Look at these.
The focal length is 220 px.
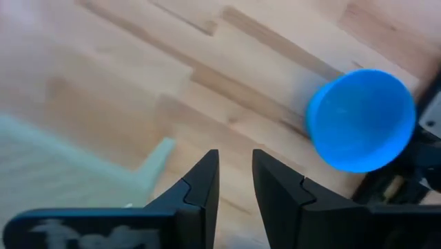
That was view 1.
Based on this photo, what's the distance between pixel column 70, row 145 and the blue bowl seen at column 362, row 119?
385 mm
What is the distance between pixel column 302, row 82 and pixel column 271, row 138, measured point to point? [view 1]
82 mm
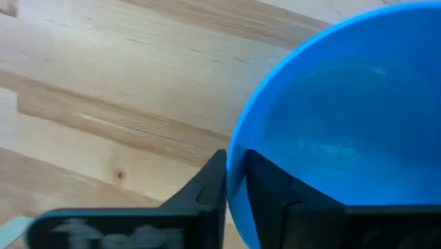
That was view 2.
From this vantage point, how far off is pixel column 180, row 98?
128 mm
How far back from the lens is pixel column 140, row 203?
154 mm
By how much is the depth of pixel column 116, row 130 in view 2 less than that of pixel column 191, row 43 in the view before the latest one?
136 mm
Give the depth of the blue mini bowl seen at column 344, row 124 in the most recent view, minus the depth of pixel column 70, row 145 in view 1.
-180 mm
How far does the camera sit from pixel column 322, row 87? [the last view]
109 mm
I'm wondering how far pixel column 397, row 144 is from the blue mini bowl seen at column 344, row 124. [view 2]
29 mm
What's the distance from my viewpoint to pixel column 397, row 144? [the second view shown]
114 mm
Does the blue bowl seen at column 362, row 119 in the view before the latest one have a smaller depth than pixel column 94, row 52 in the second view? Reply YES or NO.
NO
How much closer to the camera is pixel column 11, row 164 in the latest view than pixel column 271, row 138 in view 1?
143 mm
